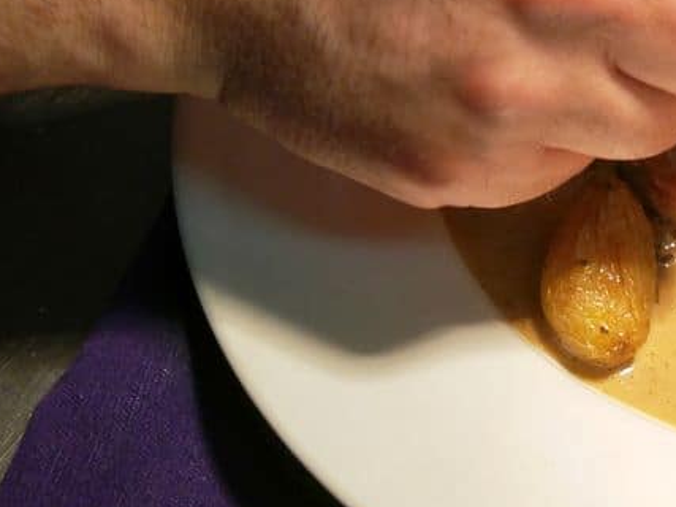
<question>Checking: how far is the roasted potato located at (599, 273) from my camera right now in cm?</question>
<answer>35.4 cm</answer>
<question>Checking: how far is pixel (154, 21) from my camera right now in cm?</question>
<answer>31.9 cm</answer>
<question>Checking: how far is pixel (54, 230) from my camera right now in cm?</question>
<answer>42.7 cm</answer>
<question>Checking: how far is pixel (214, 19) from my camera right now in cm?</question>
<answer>31.7 cm</answer>
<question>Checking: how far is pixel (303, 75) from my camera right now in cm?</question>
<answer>32.1 cm</answer>
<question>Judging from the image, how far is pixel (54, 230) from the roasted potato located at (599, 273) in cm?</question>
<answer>14.6 cm</answer>
